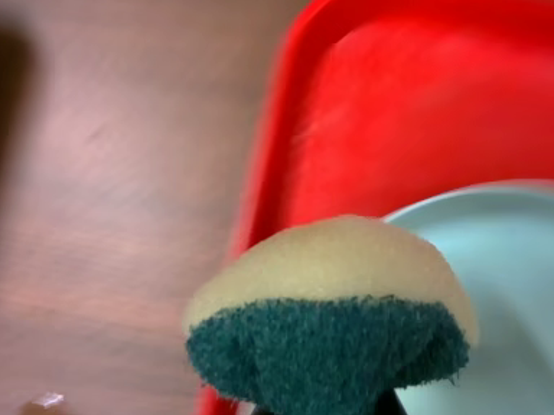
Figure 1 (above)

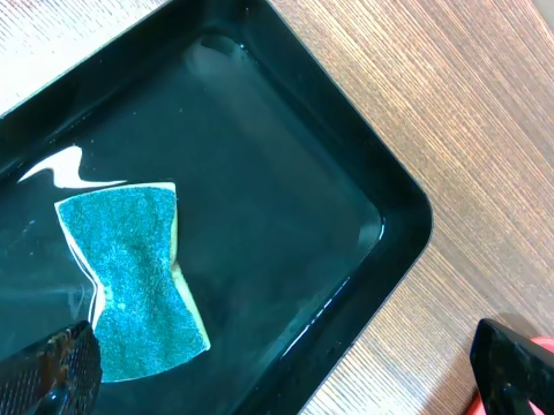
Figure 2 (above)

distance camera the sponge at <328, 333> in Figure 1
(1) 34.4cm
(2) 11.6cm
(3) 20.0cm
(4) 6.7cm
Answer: (4)
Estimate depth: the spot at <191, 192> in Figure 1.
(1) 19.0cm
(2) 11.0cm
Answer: (1)
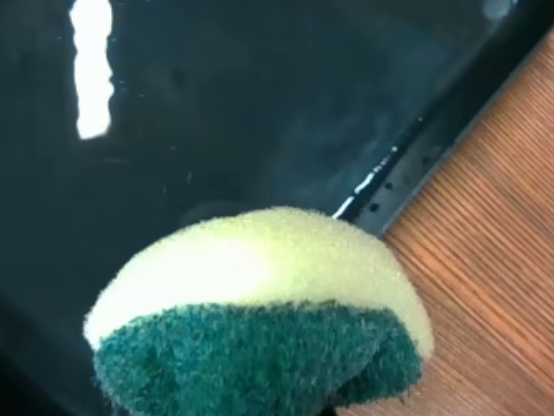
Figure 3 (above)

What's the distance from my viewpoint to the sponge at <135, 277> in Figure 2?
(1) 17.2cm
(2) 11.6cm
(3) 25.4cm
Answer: (1)
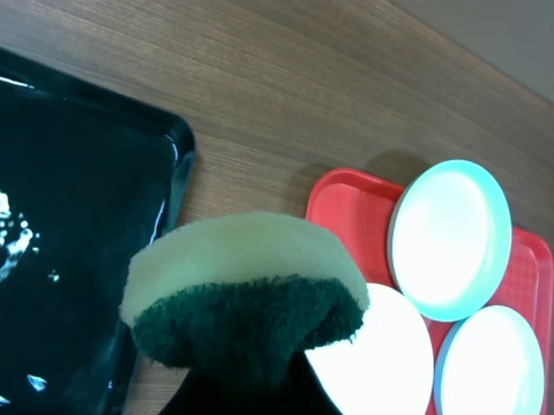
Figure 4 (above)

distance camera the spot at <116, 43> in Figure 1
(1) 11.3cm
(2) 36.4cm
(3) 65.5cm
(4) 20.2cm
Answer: (4)
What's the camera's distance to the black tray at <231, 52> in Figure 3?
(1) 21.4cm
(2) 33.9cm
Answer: (1)
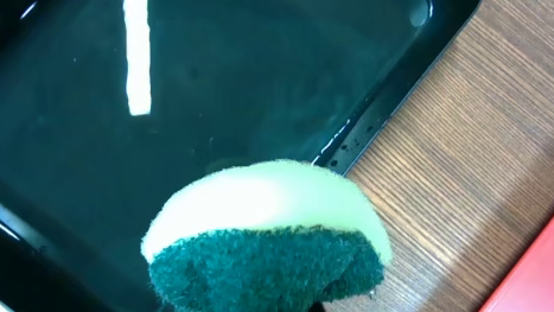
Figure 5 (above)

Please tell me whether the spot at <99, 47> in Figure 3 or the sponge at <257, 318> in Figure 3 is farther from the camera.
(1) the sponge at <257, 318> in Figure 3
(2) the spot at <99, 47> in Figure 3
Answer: (2)
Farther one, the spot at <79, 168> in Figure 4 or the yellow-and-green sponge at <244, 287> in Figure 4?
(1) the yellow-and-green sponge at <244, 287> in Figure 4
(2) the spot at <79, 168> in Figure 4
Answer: (2)
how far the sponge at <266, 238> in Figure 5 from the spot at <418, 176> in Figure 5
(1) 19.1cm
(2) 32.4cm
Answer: (1)
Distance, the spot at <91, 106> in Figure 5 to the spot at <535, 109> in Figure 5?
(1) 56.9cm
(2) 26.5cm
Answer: (2)
